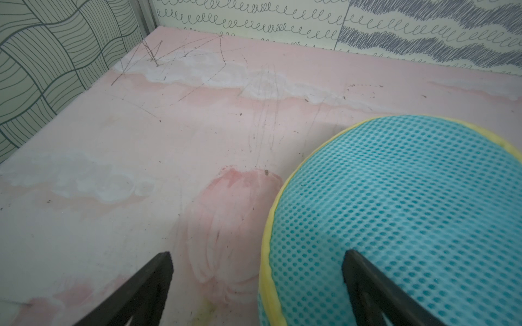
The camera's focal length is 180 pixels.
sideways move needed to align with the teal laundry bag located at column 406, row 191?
The TCP must translate sideways to align with the teal laundry bag located at column 406, row 191, by 9.2 cm right.
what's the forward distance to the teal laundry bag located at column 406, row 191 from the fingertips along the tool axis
The gripper's remaining advance to be level with the teal laundry bag located at column 406, row 191 is 2.9 cm.
